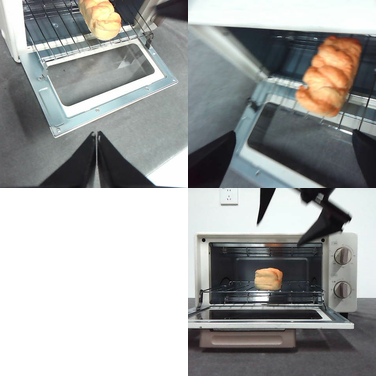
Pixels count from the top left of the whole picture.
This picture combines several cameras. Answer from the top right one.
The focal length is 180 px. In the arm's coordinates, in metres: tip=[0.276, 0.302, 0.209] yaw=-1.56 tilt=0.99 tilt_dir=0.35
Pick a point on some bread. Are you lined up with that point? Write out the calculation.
Bread: at (332, 74)
Spot straight below the gripper: (347, 170)
Gap right in the image: about 0.020 m, after correcting for the viewing angle (in raw pixels, the point is left of the landing spot)
Gap up in the image: about 0.083 m
Image right, in the arm's axes = (cos(yaw), sin(yaw)) = (cos(-1.56), sin(-1.56)) = (0.011, -1.000)
Image up, in the arm's axes = (-sin(yaw), cos(yaw)) = (1.000, 0.011)
Move = gap right * image right + gap up * image up = 0.020 * (0.011, -1.000) + 0.083 * (1.000, 0.011) = (0.083, -0.019) m
Target = tip + move = (0.276, 0.302) + (0.083, -0.019) = (0.359, 0.283) m
Distance to move = sqrt(0.083^2 + (-0.019)^2) = 0.085 m
Lined up (within 0.02 m)? 0.085 >= 0.02, so no
